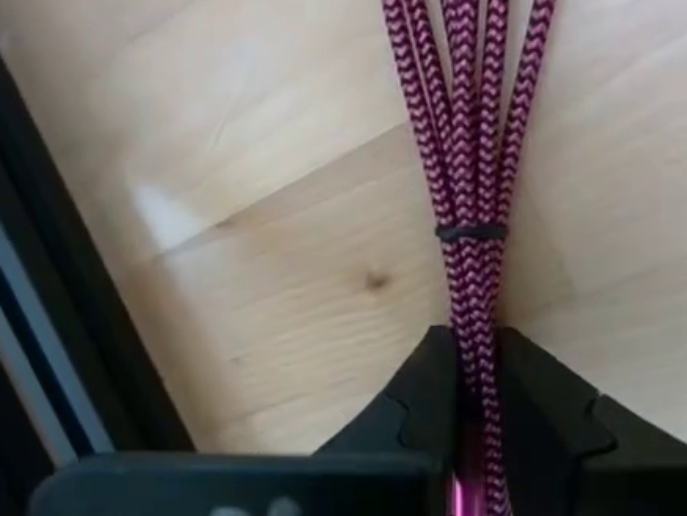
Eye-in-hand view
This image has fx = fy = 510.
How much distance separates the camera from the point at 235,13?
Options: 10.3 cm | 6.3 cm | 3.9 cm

10.3 cm

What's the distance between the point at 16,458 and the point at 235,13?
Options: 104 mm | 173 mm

104 mm

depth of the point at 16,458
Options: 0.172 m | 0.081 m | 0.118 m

0.118 m

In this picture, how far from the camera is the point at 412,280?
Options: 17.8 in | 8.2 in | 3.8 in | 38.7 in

3.8 in

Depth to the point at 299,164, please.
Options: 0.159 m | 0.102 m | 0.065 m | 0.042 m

0.102 m

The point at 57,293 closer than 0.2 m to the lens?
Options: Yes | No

Yes

